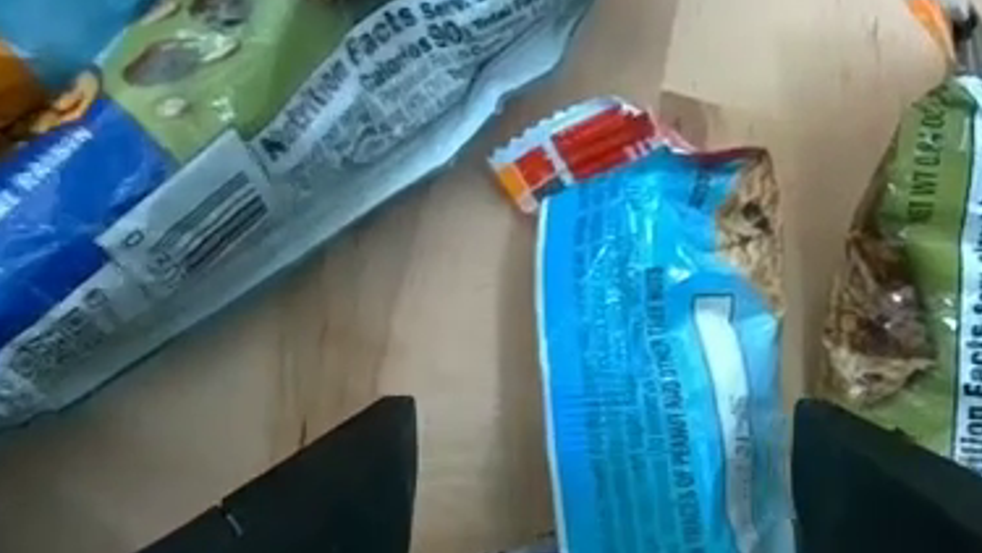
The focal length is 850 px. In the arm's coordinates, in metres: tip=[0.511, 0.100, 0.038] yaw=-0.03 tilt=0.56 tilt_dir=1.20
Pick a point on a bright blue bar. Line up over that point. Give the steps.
Bright blue bar: pixel (658, 397)
Going straight down, the gripper lands at: (606, 433)
Error right in the picture ≈ 0.005 m
Error up in the picture ≈ 0.004 m
Picture right, in the arm's axes = (cos(yaw), sin(yaw)) = (cos(-0.03), sin(-0.03)) = (1.000, -0.030)
Picture up, in the arm's axes = (-sin(yaw), cos(yaw)) = (0.030, 1.000)
Move = error right × picture right + error up × picture up = 0.005 × (1.000, -0.030) + 0.004 × (0.030, 1.000) = (0.005, 0.004) m
New position = tip + move = (0.511, 0.100) + (0.005, 0.004) = (0.516, 0.104) m
Distance to move = √(0.005² + 0.004²) = 0.006 m
Already lined up (within 0.02 m)? 0.006 < 0.02, so yes
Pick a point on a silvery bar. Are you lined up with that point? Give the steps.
Silvery bar: pixel (980, 305)
Going straight down, the gripper lands at: (606, 433)
Error right in the picture ≈ 0.053 m
Error up in the picture ≈ 0.018 m
Picture right, in the arm's axes = (cos(yaw), sin(yaw)) = (cos(-0.03), sin(-0.03)) = (1.000, -0.030)
Picture up, in the arm's axes = (-sin(yaw), cos(yaw)) = (0.030, 1.000)
Move = error right × picture right + error up × picture up = 0.053 × (1.000, -0.030) + 0.018 × (0.030, 1.000) = (0.054, 0.016) m
New position = tip + move = (0.511, 0.100) + (0.054, 0.016) = (0.565, 0.116) m
Distance to move = √(0.054² + 0.016²) = 0.056 m
Lined up (within 0.02 m)? 0.056 ≥ 0.02, so no
